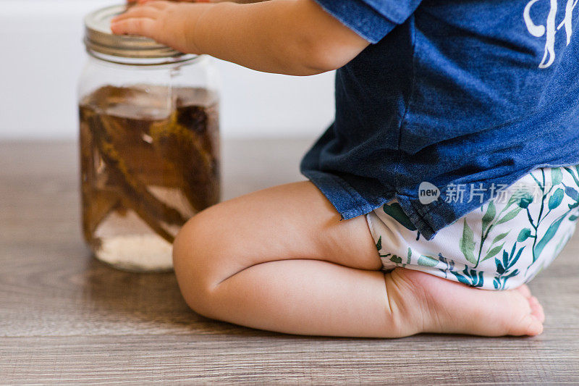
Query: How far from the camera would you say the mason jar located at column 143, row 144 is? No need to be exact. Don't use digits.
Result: ninety-two centimetres
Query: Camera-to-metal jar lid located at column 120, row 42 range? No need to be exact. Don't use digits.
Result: ninety centimetres
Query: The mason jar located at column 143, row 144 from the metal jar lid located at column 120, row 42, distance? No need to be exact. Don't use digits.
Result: ten centimetres
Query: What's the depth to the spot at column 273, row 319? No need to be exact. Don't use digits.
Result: eighty-seven centimetres
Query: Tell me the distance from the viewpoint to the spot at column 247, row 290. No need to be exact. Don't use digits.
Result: eighty-seven centimetres
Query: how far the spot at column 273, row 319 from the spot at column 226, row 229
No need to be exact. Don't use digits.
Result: nine centimetres
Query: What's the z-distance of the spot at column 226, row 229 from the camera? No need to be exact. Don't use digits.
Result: eighty-eight centimetres
